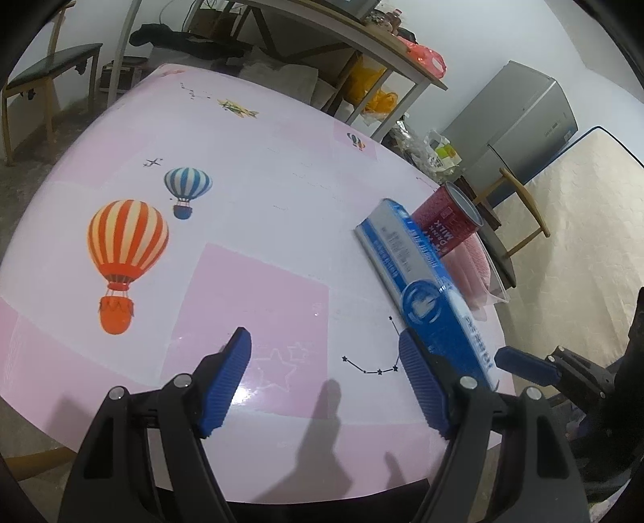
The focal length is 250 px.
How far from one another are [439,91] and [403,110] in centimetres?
142.8

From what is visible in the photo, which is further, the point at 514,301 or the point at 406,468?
the point at 514,301

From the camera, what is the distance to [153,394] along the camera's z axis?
63 mm

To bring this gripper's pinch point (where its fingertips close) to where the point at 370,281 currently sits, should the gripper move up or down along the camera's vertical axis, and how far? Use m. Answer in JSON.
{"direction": "up", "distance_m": 0.025}

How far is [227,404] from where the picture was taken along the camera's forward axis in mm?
79

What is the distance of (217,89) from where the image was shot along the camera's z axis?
0.992ft

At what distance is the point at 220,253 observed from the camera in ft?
0.51

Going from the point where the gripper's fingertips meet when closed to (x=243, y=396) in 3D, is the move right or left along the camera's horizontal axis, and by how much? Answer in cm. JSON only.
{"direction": "left", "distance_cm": 4.2}

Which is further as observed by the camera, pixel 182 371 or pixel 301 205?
pixel 301 205

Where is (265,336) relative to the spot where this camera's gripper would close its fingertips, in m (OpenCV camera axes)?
(-0.034, 0.004, 0.012)

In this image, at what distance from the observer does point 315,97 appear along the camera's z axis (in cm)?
108.6

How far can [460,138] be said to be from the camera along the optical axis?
61.10 inches

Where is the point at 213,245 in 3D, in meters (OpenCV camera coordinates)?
(-0.075, -0.018, 0.157)

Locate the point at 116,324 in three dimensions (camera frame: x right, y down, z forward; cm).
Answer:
(-10.9, 2.9, 9.5)

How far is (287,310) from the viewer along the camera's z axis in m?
0.16

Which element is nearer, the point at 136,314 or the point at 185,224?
the point at 136,314

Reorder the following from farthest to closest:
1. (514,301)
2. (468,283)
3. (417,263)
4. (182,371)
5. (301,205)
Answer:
(514,301) → (468,283) → (301,205) → (417,263) → (182,371)

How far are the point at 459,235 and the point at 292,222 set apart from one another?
17.6 cm

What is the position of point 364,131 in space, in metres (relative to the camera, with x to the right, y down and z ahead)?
(0.269, -0.908, 1.420)

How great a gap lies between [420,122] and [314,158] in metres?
2.02

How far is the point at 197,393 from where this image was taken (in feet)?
0.22

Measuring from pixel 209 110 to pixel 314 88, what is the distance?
1108 mm

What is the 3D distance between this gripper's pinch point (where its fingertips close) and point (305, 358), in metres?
0.03

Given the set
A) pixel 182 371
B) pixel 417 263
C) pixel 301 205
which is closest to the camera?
pixel 182 371

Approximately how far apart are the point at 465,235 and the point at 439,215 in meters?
0.04

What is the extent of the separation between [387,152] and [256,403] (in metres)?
0.52

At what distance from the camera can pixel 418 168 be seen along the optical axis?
1.34 metres
